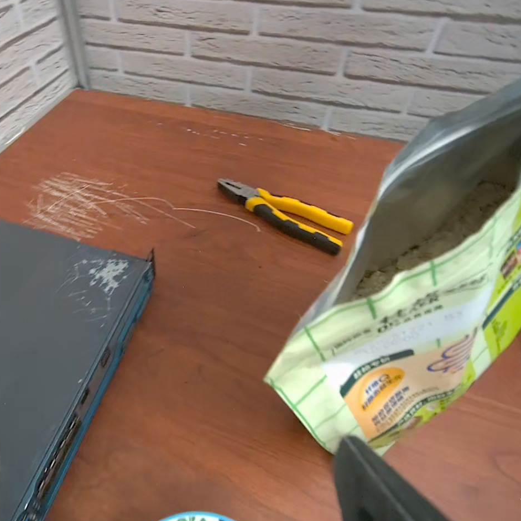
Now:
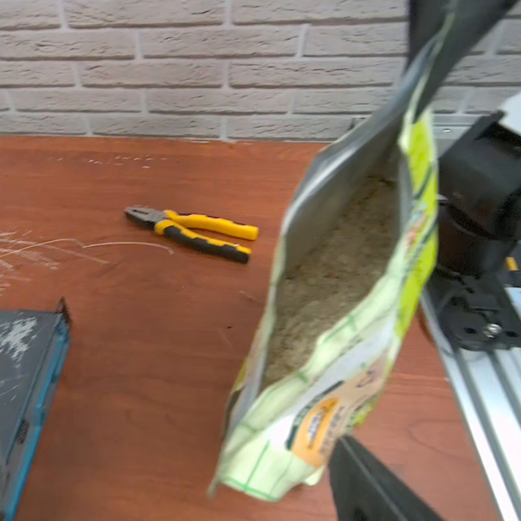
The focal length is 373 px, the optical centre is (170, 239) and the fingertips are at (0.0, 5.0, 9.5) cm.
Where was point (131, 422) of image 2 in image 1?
[201, 376]
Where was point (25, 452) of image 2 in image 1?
[105, 375]
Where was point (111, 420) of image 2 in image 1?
[184, 370]
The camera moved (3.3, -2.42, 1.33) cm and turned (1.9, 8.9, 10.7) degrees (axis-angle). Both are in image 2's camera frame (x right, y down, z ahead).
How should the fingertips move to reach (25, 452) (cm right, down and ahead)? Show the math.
In image 1: (105, 375)
Lens distortion: small
Without the rotation = (105, 375) rotated by (-1.9, -8.9, -10.7) degrees = (72, 410)
Parallax in x = 72 − 25 = 47 px
Pixels from centre = 72 − 170 = -98 px
Depth = (focal length × move right − pixels from centre × move ahead) ÷ parallax = (373 × 3.3 − (-98) × 1.33) ÷ 47 = (1230.9 − (-130.34)) ÷ 47 = 1361.24 ÷ 47 = 29.0 cm
Right of the camera ≈ -11.2 cm
Down from the camera ≈ 15.5 cm
Offset = (right, down, depth) − fingertips = (-11.2, 15.5, 29.0) − (0.0, 5.0, 9.5) = (-11.2, 10.5, 19.5) cm
Between the fingers? no
